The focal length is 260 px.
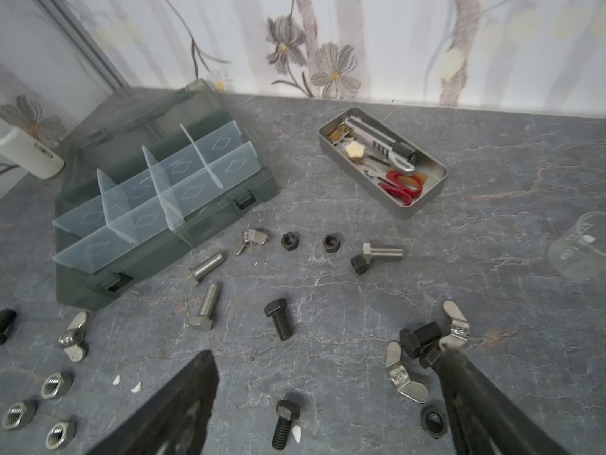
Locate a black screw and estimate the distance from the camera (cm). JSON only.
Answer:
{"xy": [286, 423], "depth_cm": 25.2}

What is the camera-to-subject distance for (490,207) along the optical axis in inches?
12.44

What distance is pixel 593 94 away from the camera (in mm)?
353

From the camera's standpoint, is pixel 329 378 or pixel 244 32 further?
pixel 244 32

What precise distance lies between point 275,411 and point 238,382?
49 millimetres

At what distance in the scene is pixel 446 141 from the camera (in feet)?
1.257

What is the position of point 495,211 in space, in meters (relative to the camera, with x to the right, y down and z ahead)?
(0.252, -0.020, 0.312)

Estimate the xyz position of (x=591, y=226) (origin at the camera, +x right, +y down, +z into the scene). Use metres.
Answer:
(0.287, -0.001, 0.228)

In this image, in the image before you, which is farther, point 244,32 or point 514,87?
point 244,32

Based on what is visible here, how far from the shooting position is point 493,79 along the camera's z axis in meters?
0.391

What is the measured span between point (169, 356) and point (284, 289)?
15.0 cm

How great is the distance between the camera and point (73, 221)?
0.411 meters

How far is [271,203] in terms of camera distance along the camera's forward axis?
0.400 metres

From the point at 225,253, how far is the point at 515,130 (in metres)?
0.472

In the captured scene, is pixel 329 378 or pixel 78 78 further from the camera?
pixel 78 78

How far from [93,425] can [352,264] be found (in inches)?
12.84

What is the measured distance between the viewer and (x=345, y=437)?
9.66 inches

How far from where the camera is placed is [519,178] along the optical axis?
12.84 inches
